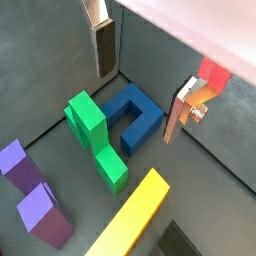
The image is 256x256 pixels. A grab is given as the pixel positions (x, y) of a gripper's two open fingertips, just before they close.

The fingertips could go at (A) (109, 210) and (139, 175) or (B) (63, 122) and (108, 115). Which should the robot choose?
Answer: B

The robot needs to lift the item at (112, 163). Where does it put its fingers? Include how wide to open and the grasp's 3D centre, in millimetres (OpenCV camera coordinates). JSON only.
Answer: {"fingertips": [[69, 137], [109, 115]], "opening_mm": 72, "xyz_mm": [-58, -4, 266]}

